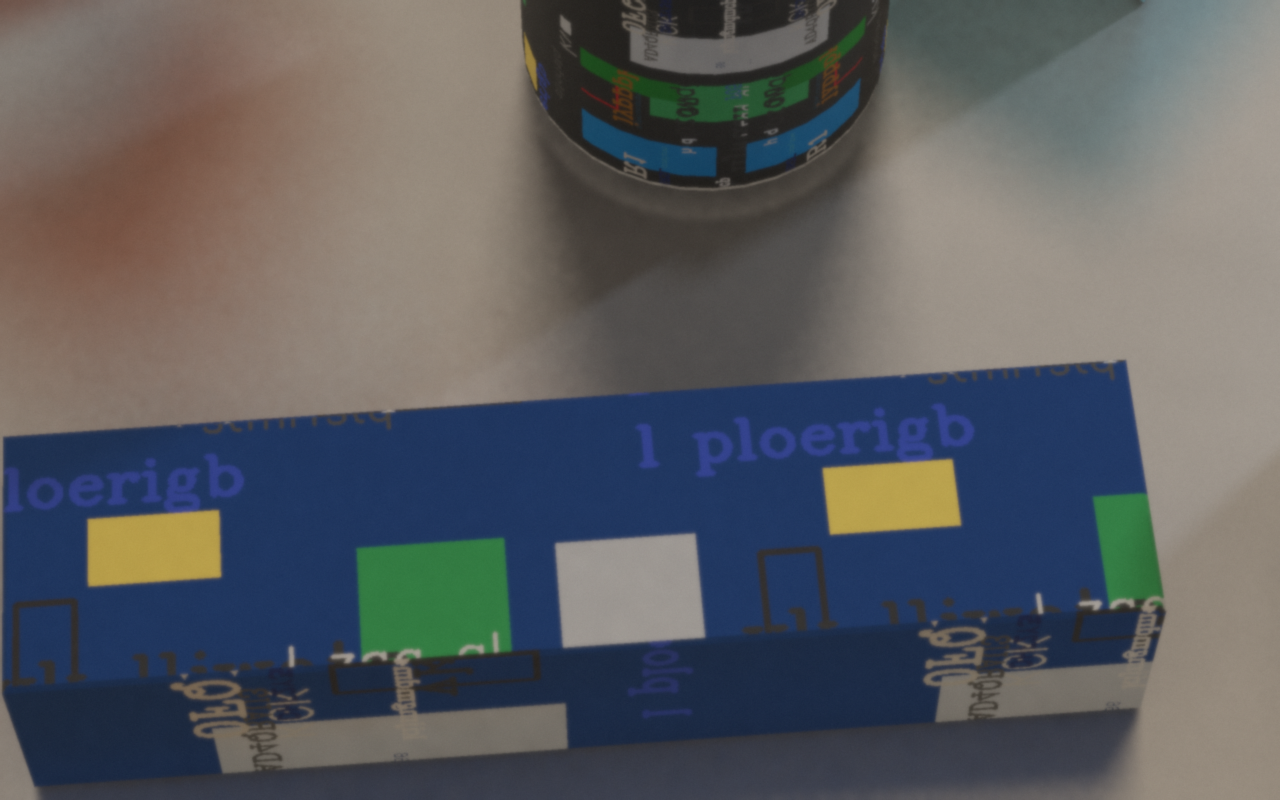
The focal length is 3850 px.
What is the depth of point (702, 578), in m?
0.611
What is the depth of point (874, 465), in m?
0.621
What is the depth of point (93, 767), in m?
0.629
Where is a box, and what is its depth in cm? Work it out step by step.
Pixel: (576, 572)
Endpoints: (565, 398), (590, 746)
Span in the image = √((590 - 565)² + (746 - 398)²) = 349 px
Actual span ≈ 5.8 cm
Depth = focal length × actual span / span in the image = 3850 × 5.8 / 349 = 64.0 cm
